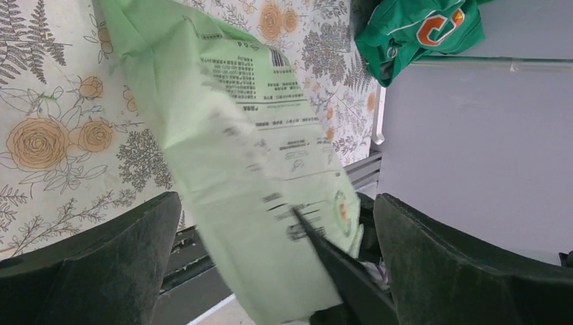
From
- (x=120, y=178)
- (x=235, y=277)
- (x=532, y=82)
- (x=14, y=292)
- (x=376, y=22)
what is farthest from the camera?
(x=532, y=82)

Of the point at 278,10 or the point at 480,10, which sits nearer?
the point at 278,10

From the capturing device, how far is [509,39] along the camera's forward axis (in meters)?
0.645

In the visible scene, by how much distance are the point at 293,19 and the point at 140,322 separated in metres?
0.434

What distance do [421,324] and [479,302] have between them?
0.111ft

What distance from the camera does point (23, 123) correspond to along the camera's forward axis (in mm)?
239

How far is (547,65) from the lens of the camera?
0.596m

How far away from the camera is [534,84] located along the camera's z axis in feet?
2.092

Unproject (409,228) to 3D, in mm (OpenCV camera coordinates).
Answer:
(39, 21, 110)

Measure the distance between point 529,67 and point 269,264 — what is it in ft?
2.150

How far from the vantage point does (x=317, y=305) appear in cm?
20.5

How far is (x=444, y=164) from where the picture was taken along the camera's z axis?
0.764m

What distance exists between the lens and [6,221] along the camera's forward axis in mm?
243

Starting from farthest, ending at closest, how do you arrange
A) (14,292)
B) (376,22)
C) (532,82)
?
(532,82) > (376,22) > (14,292)

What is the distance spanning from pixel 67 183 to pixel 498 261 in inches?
11.62

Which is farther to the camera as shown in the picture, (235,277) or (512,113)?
(512,113)

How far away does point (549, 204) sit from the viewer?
2.159 feet

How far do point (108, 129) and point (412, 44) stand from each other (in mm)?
571

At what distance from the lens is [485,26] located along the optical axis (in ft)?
2.182

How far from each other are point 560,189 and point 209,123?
0.692 m

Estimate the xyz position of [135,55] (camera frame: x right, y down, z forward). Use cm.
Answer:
(-11.5, -8.1, 25.8)

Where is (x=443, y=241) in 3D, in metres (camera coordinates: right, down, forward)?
(0.041, 0.021, 0.092)

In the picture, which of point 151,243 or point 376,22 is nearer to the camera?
point 151,243
